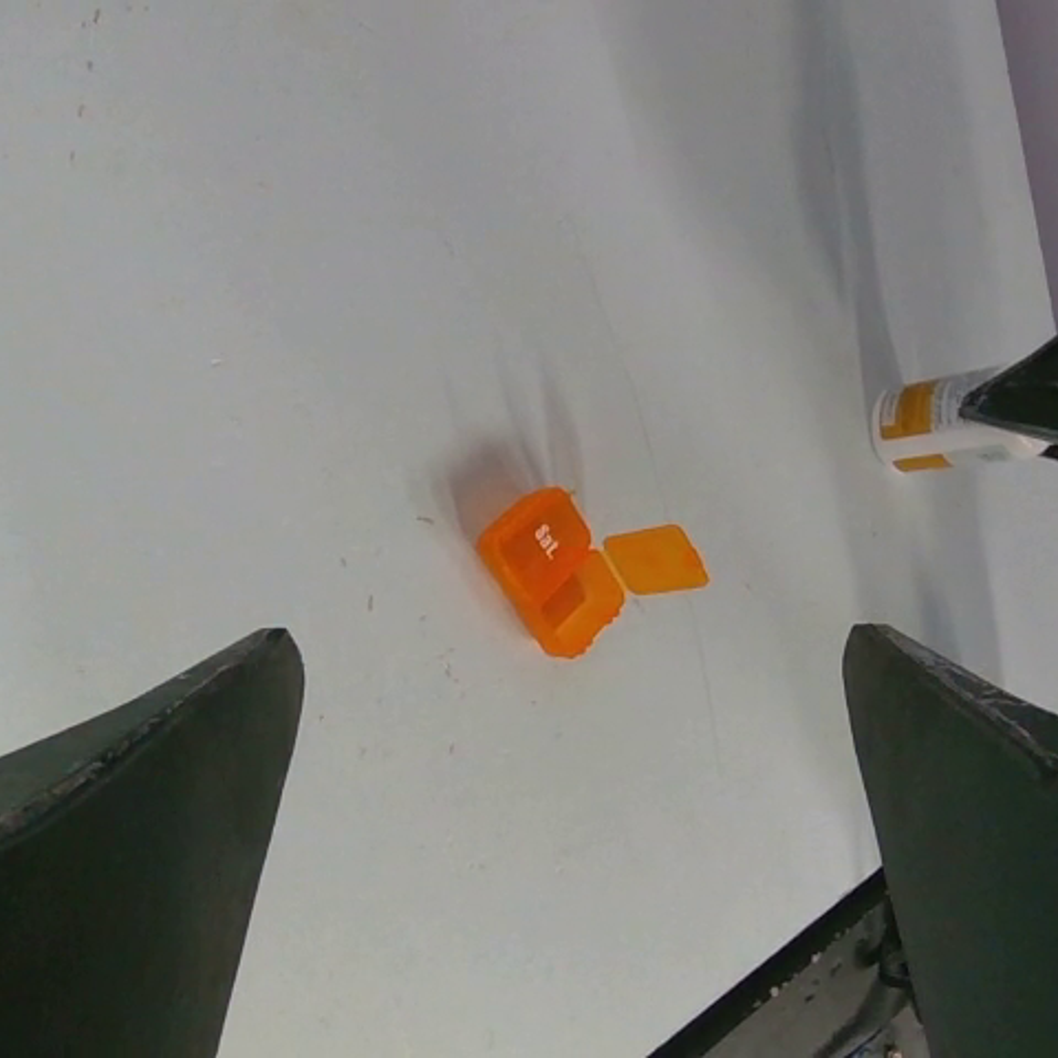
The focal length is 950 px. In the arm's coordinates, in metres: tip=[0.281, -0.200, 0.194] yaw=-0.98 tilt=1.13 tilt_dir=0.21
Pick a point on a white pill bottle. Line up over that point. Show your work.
White pill bottle: at (926, 439)
Where the gripper would land: (200, 653)
Error right in the image ≈ 0.365 m
Error up in the image ≈ 0.112 m
Image right, in the arm's axes = (cos(yaw), sin(yaw)) = (cos(-0.98), sin(-0.98)) = (0.557, -0.830)
Image up, in the arm's axes = (-sin(yaw), cos(yaw)) = (0.830, 0.557)
Move = error right × image right + error up × image up = 0.365 × (0.557, -0.830) + 0.112 × (0.830, 0.557) = (0.296, -0.241) m
Target = tip + move = (0.281, -0.200) + (0.296, -0.241) = (0.577, -0.441) m
Length of the move = √(0.296² + (-0.241)²) = 0.382 m
Lined up before the move (within 0.02 m)? 0.382 ≥ 0.02, so no
